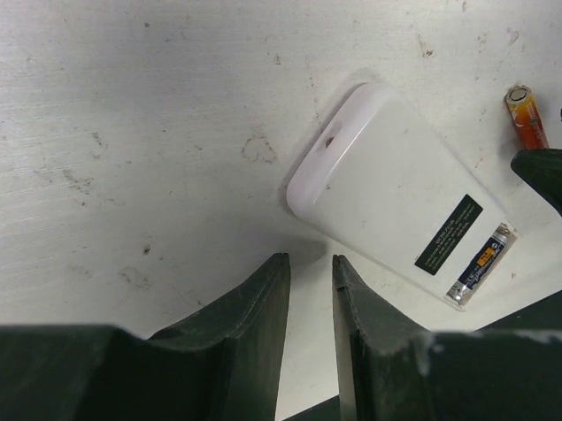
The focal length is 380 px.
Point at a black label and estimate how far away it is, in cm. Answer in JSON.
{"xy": [466, 212], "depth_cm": 16.5}
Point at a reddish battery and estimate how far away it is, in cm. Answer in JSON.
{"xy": [519, 99], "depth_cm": 17.0}
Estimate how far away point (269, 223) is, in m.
0.142
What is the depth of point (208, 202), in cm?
12.7
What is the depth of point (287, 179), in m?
0.137
